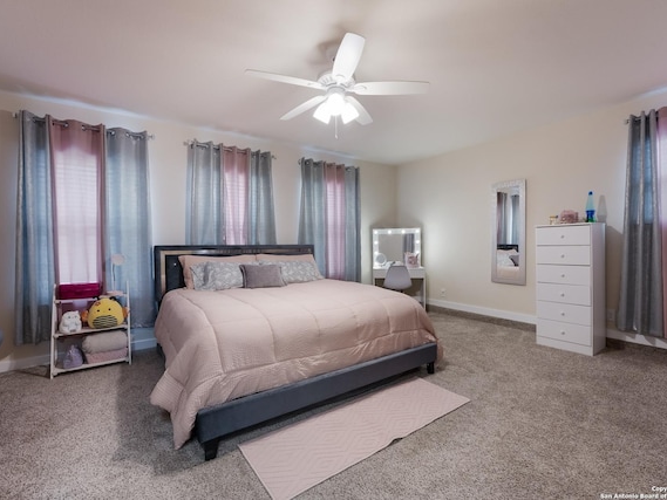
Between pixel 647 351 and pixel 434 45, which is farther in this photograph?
pixel 647 351

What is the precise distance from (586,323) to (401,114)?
2.77 meters

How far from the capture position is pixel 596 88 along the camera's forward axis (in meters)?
2.83

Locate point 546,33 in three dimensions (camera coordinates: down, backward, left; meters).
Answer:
(-1.43, -2.07, -1.41)

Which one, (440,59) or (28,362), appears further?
(28,362)

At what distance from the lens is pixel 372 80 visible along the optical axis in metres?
2.64

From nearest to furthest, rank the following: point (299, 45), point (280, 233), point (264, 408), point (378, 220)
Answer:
point (264, 408) < point (299, 45) < point (280, 233) < point (378, 220)

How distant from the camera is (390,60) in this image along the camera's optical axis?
2.34 meters

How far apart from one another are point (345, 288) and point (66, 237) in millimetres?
2712

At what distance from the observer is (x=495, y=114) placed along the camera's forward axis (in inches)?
134

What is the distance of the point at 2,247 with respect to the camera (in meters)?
2.68

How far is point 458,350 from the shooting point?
10.5 feet

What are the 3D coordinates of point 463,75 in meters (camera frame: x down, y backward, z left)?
(-1.45, -2.58, -1.08)

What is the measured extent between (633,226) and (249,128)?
417 cm

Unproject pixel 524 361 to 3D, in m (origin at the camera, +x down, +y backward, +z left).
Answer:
(1.03, -2.90, -1.77)

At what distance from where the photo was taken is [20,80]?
249cm

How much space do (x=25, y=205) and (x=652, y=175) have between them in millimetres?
5718

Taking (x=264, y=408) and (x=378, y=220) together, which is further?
(x=378, y=220)

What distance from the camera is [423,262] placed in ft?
17.3

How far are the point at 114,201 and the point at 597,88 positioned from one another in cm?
473

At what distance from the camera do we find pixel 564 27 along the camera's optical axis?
2.02 m

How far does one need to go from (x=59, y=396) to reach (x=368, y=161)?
4778mm

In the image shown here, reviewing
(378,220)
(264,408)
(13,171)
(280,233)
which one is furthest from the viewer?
(378,220)
